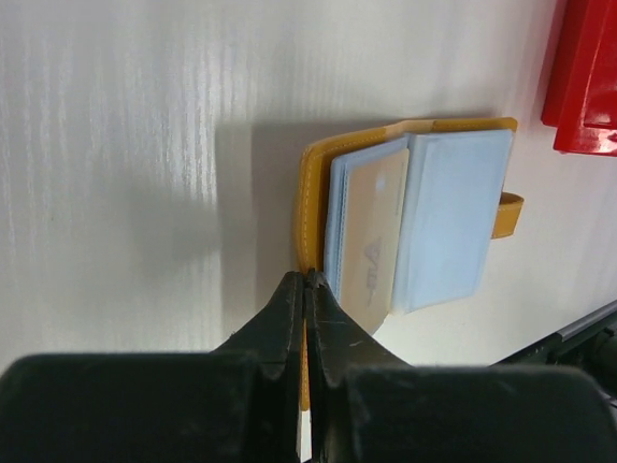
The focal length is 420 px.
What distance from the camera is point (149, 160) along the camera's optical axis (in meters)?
0.133

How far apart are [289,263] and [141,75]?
9.4 centimetres

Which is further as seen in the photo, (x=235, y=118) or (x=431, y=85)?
(x=431, y=85)

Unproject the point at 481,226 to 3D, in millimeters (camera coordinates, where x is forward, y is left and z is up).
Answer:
(219, -90, 3)

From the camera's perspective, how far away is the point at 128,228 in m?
0.136

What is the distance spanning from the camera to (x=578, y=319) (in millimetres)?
441

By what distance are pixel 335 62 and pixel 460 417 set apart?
15.2 centimetres

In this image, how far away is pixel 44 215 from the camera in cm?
12.1

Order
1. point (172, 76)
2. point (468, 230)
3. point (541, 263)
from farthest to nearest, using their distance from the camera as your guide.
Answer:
point (541, 263)
point (468, 230)
point (172, 76)

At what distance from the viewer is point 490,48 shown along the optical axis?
0.691ft

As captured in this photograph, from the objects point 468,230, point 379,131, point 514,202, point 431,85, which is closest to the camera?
point 379,131

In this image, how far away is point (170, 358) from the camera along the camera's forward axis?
0.034m

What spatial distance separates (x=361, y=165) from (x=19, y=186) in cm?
10.4

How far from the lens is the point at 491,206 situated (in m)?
0.216

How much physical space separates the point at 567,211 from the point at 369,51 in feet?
0.814

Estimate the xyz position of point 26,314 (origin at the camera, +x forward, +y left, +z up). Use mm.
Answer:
(127, 87, -25)

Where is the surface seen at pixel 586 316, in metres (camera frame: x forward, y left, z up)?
(0.450, -0.298, -0.091)

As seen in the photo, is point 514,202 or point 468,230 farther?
point 514,202

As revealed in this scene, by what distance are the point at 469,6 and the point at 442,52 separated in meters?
0.024

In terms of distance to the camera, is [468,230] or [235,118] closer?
[235,118]

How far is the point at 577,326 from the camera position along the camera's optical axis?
435mm

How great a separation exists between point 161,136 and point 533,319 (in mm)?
355

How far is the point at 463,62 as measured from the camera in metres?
0.203
